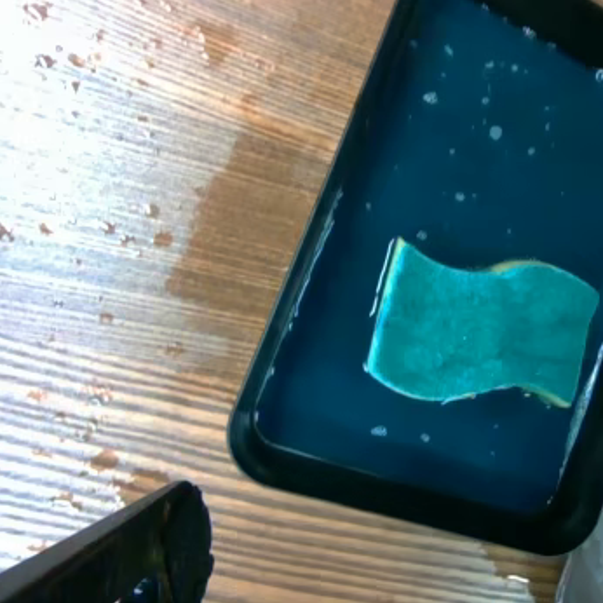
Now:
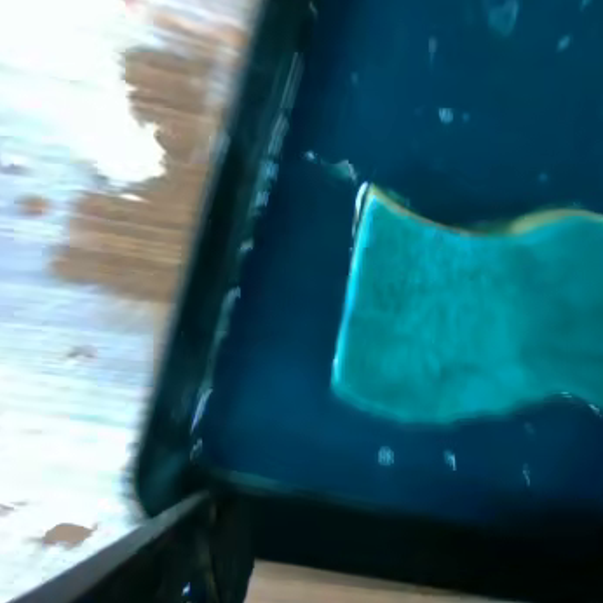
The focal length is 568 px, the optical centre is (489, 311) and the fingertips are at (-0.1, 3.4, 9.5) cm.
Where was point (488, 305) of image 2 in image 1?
[477, 318]
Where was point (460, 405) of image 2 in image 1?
[457, 387]
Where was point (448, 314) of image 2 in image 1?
[450, 324]
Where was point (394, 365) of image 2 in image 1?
[412, 357]
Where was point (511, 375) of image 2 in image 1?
[492, 368]
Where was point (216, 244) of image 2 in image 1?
[298, 269]
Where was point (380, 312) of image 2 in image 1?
[405, 319]
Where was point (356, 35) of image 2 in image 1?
[398, 141]
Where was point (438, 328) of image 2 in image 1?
[443, 333]
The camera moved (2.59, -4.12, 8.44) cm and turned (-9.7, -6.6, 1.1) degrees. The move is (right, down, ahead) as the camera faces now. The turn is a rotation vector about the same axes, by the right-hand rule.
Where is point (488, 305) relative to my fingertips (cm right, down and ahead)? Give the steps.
Same point in image 1: (477, 318)
Lens distortion: small
With the camera's turn undone = (477, 318) rotated by (9.7, 6.6, -1.1) degrees = (542, 220)
Parallax in y = 220 − 305 = -85 px
Pixels from centre = 220 − 311 = -91 px
Depth = (focal length × move down − pixels from centre × move ahead) ÷ parallax = (568 × (-4.12) − (-91) × 8.44) ÷ (-85) = (-2340.16 − (-768.04)) ÷ (-85) = -1572.12 ÷ (-85) = 18.5 cm
Right of the camera = (x − centre x) × depth ÷ focal length = (488 − 489) × 18.5 ÷ 568 = 0.0 cm
Down from the camera = (y − centre y) × depth ÷ focal length = (305 − 311) × 18.5 ÷ 568 = -0.2 cm
Offset = (right, down, depth) − fingertips = (0.0, -0.2, 18.5) − (-0.1, 3.4, 9.5) = (0.1, -3.6, 9.0) cm
Between the fingers? no
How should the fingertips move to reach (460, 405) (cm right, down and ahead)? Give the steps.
Same point in image 1: (457, 387)
Lens distortion: small
With the camera's turn undone = (457, 387) rotated by (9.7, 6.6, -1.1) degrees = (523, 290)
Parallax in y = 290 − 405 = -115 px
Pixels from centre = 290 − 311 = -21 px
Depth = (focal length × move down − pixels from centre × move ahead) ÷ parallax = (568 × (-4.12) − (-21) × 8.44) ÷ (-115) = (-2340.16 − (-177.24)) ÷ (-115) = -2162.92 ÷ (-115) = 18.8 cm
Right of the camera = (x − centre x) × depth ÷ focal length = (460 − 489) × 18.8 ÷ 568 = -1.0 cm
Down from the camera = (y − centre y) × depth ÷ focal length = (405 − 311) × 18.8 ÷ 568 = 3.1 cm
Offset = (right, down, depth) − fingertips = (-1.0, 3.1, 18.8) − (-0.1, 3.4, 9.5) = (-0.9, -0.3, 9.3) cm
Between the fingers? no
